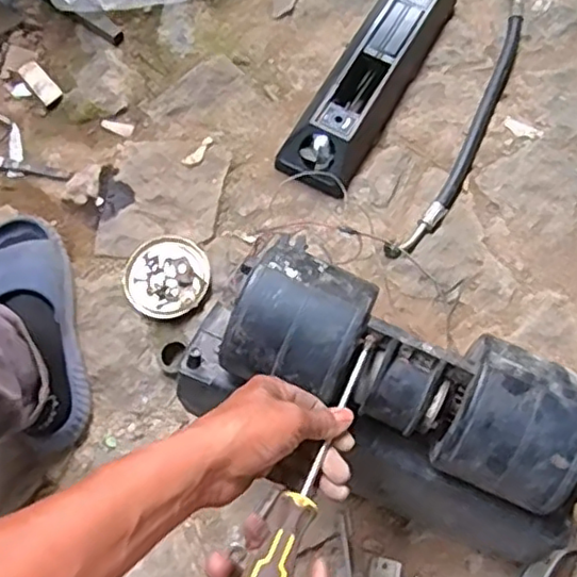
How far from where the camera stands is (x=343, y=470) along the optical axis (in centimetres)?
50.5

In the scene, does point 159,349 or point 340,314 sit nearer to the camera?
point 340,314

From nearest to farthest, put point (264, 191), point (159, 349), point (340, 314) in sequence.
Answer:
1. point (340, 314)
2. point (159, 349)
3. point (264, 191)

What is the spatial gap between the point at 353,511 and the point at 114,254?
43.4 centimetres

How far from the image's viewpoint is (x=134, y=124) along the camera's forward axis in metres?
0.961

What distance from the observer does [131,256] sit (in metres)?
0.880

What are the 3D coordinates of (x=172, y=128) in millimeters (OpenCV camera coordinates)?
(-160, -223, 957)

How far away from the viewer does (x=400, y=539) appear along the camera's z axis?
791 mm

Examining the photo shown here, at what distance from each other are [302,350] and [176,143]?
1.592 ft

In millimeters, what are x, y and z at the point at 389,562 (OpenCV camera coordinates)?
(112, 304, 759)

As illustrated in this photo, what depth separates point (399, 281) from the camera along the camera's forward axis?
87.8 centimetres

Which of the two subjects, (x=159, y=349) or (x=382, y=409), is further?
(x=159, y=349)

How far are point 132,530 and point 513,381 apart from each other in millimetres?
316

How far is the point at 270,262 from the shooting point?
58.6cm

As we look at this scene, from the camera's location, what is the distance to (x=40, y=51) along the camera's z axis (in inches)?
40.21

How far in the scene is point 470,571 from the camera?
775mm

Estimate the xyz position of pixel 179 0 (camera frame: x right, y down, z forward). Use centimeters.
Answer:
(-16.3, -43.0, 102.6)

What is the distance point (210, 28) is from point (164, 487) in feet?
2.588

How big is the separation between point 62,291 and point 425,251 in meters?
0.453

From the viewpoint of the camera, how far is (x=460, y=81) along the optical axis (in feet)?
3.269

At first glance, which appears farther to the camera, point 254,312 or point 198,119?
point 198,119

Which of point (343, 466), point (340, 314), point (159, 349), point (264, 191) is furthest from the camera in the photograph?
point (264, 191)

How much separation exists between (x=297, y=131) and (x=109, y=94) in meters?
0.276
